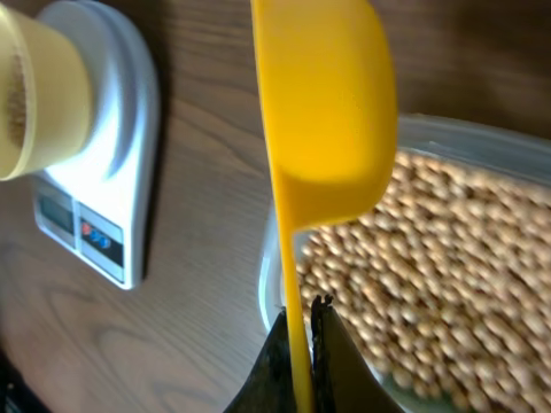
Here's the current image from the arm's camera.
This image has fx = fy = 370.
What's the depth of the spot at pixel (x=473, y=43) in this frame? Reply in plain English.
Roughly 171 millimetres from the viewpoint.

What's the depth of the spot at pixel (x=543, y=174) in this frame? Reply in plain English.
Roughly 108 millimetres from the viewpoint.

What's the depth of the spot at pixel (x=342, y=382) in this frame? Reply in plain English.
Roughly 60 millimetres from the viewpoint.

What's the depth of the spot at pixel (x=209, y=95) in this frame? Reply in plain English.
Roughly 266 millimetres from the viewpoint.

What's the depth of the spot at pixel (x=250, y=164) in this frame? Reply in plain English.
Roughly 254 millimetres from the viewpoint.

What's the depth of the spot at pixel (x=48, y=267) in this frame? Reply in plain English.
Roughly 430 millimetres from the viewpoint.

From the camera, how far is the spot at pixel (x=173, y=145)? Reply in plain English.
Around 293 millimetres.

